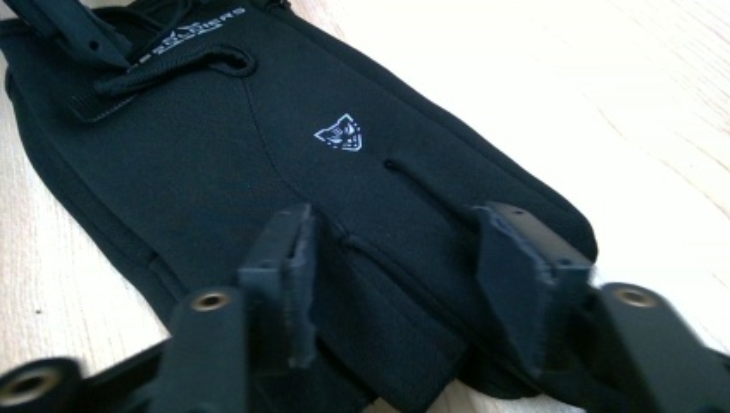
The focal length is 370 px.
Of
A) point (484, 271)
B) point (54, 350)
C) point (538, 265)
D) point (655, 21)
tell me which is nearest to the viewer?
point (538, 265)

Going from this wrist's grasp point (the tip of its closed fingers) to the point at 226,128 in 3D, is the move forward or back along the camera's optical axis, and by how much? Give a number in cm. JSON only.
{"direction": "forward", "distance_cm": 2.0}

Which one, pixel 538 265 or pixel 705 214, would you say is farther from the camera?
pixel 705 214

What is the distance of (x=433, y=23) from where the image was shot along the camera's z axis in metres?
0.160

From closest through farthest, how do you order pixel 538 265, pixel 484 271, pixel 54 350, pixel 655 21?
pixel 538 265 → pixel 484 271 → pixel 54 350 → pixel 655 21

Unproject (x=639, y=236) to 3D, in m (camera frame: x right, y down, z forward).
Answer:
(0.089, 0.009, 0.120)

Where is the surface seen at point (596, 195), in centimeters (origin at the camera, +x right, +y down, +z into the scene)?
(7.9, -0.4, 12.6)

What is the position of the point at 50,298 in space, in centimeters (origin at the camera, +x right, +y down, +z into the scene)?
(-10.5, 3.1, 12.5)

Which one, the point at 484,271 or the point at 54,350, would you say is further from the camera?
the point at 54,350

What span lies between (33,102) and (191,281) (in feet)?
0.347

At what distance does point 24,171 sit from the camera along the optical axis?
138 millimetres

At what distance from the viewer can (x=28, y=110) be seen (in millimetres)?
142

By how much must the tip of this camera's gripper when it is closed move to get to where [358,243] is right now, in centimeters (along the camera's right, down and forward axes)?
(-1.0, 0.1, -1.2)

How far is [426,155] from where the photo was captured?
117 mm

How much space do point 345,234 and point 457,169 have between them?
3.9cm

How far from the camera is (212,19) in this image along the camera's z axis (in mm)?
160

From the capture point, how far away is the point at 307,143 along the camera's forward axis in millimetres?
127

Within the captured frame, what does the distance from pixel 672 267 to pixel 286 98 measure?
0.140m

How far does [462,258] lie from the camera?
0.098 m

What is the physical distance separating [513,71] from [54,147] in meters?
0.174

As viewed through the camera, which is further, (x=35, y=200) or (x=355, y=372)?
(x=35, y=200)

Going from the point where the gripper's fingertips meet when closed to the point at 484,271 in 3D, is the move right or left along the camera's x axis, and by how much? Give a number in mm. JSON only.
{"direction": "right", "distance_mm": 21}

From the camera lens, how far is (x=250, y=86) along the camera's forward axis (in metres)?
0.143

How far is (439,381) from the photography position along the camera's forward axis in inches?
3.39

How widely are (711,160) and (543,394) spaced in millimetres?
106

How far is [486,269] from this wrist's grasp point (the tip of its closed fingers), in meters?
0.031

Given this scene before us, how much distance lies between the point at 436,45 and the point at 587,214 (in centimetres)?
8.8
